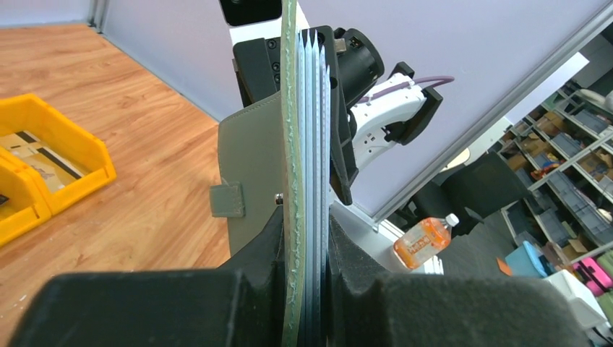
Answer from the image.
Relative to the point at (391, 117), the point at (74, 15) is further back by 14.4 inches.
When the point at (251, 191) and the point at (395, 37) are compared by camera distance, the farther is the point at (395, 37).
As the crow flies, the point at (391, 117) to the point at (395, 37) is 15.4 inches.
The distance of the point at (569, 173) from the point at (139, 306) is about 228.0 inches.
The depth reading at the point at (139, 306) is 1.3 inches.
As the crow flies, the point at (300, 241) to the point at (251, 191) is 2.9 inches.
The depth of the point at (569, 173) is 175.2 inches.
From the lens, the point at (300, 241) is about 3.6 inches away.
